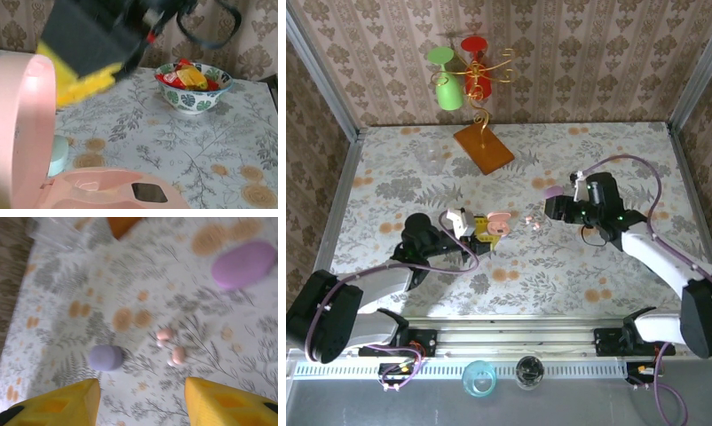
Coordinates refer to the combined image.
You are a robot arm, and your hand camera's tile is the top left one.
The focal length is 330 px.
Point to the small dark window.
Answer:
(149,193)

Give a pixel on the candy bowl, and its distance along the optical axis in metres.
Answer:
[195, 102], 0.503 metres

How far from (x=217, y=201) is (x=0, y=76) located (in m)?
0.344

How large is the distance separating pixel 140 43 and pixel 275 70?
579mm

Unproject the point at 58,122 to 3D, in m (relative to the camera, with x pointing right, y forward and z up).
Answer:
(-0.121, 0.486, -0.028)

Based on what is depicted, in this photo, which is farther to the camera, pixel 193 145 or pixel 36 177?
pixel 193 145

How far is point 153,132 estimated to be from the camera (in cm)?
48.4

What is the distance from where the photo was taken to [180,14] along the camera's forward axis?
0.889 feet

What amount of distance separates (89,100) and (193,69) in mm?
179

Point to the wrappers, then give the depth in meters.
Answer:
[189, 75], 0.533 meters

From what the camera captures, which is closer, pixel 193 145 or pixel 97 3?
pixel 97 3

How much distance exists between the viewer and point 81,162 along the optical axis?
409 mm

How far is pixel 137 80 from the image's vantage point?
646mm

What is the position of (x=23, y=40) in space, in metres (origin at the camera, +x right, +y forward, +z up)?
(-0.288, 0.802, 0.160)

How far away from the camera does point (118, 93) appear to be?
0.590 m

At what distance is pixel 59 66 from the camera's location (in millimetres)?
207

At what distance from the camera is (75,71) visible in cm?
20.5

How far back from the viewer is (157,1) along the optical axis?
243 mm

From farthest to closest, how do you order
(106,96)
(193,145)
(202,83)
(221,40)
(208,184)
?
(221,40)
(106,96)
(202,83)
(193,145)
(208,184)

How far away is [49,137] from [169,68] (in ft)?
1.565
